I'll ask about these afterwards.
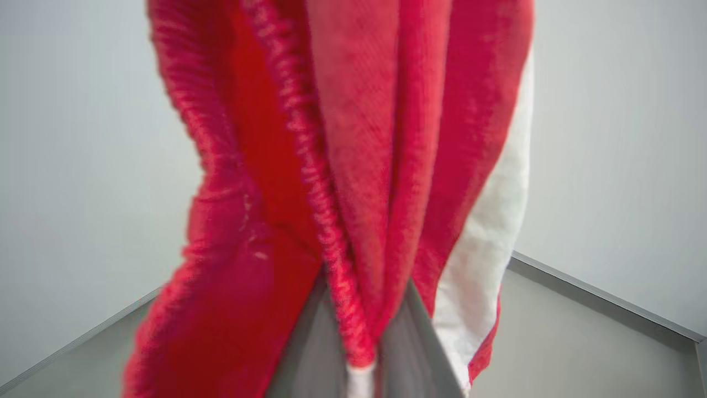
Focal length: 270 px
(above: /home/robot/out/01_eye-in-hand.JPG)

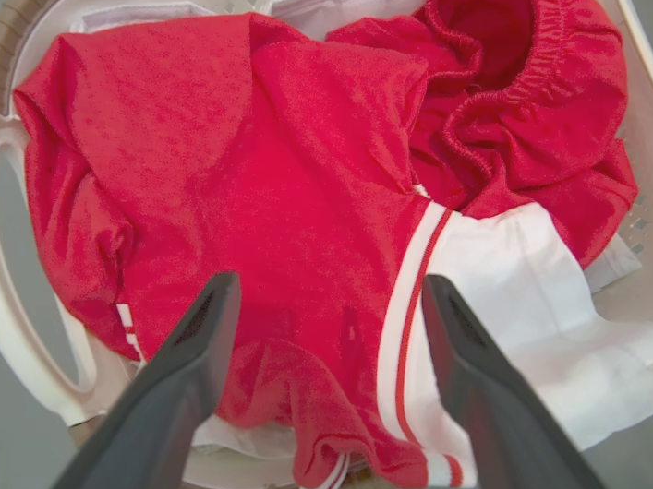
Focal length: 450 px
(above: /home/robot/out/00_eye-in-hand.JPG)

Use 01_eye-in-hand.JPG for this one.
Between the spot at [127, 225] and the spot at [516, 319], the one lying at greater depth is the spot at [516, 319].
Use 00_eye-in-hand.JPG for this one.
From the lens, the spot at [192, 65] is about 7.4 in away.
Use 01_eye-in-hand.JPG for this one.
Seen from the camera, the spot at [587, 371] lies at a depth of 19.6 in.
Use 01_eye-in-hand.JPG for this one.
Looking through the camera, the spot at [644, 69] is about 14.8 in away.
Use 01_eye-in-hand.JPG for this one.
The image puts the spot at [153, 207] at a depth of 19.5 in.
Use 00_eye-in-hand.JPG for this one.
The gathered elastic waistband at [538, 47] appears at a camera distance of 7.8 in.
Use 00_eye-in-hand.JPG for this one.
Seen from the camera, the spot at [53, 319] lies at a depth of 6.3 in.
